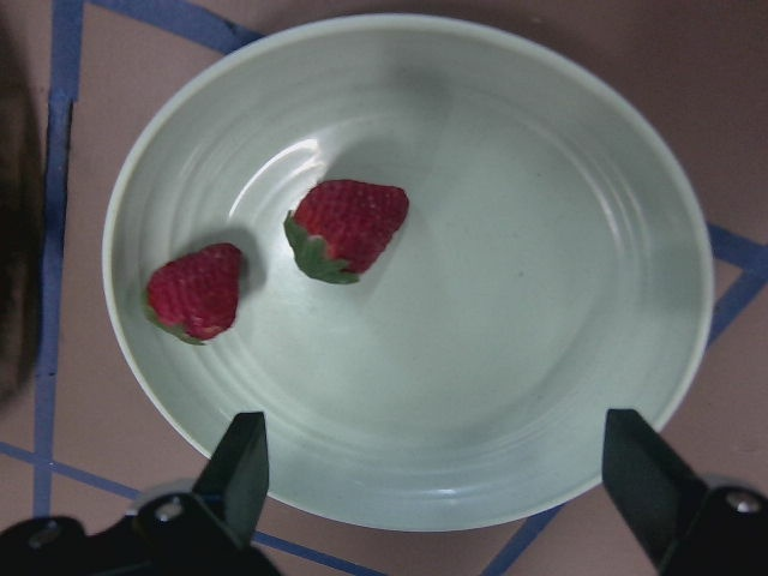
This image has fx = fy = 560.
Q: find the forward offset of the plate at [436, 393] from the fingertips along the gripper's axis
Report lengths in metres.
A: 0.062 m
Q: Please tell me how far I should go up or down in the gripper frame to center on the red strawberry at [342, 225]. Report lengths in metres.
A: 0.055 m up
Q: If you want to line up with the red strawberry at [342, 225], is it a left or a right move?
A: left
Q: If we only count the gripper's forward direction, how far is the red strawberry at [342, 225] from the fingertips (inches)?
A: 0.6 in
